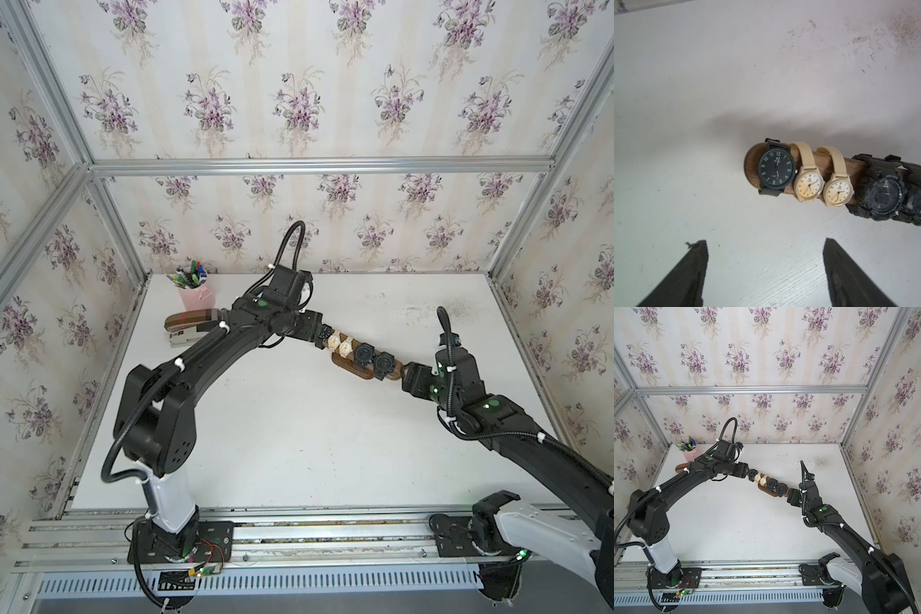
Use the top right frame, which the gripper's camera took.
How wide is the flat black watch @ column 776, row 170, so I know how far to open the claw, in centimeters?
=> 4.0 cm or so.
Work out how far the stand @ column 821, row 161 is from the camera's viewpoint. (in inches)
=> Somewhere near 7.5 in.
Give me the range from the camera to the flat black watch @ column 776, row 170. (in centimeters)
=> 17.7 cm, roughly.
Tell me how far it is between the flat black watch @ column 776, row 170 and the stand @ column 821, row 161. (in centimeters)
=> That's roughly 5.3 cm.
